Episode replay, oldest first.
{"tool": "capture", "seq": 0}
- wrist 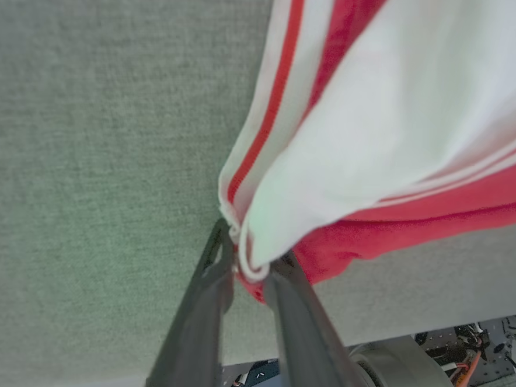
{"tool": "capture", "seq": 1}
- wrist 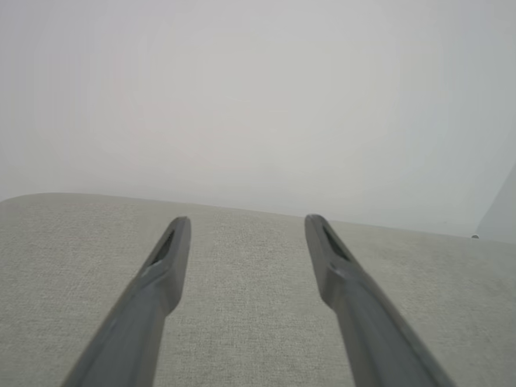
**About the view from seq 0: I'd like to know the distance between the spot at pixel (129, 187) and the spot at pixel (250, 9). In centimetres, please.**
7.1 cm

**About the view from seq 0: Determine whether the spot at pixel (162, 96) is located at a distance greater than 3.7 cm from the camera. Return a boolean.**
true

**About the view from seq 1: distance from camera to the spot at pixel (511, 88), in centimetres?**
59.1 cm

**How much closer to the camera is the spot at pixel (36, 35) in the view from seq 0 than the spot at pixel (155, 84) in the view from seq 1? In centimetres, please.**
42.1 cm

